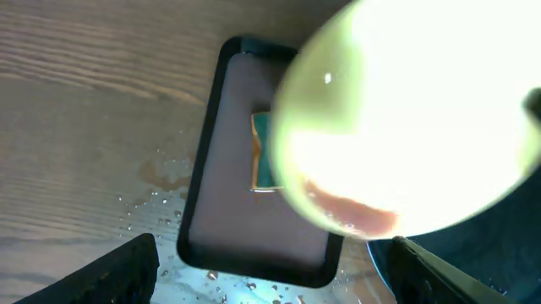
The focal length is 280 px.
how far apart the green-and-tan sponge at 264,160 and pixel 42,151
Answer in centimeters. 27.1 centimeters
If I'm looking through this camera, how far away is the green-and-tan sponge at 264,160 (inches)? 12.8 inches
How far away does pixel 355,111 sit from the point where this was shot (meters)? 0.205 meters
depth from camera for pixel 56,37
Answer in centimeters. 33.8 centimeters
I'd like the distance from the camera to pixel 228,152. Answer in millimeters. 346 millimeters
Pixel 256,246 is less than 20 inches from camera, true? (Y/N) Y
